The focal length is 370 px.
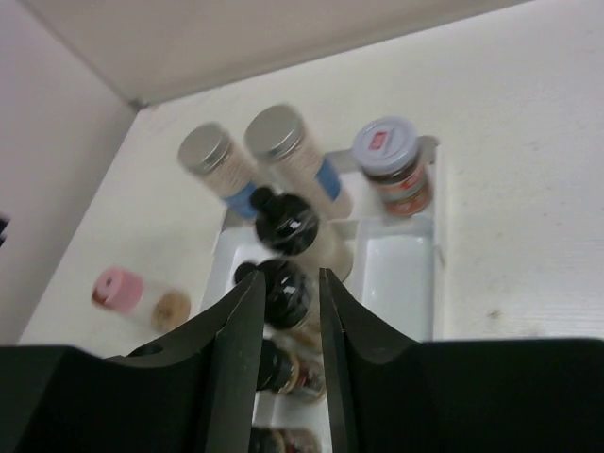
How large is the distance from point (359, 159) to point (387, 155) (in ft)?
0.09

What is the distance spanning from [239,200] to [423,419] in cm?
40.0

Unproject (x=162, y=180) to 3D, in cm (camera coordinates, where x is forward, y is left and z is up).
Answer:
(66.1, 25.2, 8.8)

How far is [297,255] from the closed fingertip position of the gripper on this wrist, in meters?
0.18

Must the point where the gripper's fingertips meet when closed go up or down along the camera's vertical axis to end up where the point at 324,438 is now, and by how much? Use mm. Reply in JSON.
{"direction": "down", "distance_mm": 171}

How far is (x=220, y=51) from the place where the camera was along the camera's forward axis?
70.2 cm

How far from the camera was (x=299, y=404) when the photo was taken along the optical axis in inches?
14.23

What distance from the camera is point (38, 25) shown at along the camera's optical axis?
725 millimetres

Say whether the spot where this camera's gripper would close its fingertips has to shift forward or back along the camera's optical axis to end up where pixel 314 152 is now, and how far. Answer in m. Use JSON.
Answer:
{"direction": "forward", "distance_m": 0.212}

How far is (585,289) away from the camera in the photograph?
0.30 m

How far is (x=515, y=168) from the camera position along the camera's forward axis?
0.38 metres

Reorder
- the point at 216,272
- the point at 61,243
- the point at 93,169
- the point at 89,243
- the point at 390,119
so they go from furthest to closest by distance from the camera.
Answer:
the point at 93,169 → the point at 61,243 → the point at 89,243 → the point at 216,272 → the point at 390,119

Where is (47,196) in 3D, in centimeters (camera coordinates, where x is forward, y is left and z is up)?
(73.2, 51.1, 6.6)

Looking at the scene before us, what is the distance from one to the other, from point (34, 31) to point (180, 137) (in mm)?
360

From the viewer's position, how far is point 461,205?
388 mm

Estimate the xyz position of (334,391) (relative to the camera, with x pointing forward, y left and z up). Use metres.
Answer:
(0.094, -0.008, -0.041)

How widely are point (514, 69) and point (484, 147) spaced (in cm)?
12.0

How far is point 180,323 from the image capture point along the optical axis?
474mm

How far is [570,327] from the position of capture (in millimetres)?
296

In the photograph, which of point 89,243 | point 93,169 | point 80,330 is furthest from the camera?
point 93,169

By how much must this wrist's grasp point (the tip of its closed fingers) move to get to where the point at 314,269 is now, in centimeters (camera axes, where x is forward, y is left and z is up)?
(20.2, -1.5, -1.8)

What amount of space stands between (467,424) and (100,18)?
2.855ft

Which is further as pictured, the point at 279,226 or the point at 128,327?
the point at 128,327

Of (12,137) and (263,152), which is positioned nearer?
(263,152)

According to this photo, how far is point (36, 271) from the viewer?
712 mm

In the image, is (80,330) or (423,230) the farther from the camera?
(80,330)

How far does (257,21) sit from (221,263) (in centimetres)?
43.0
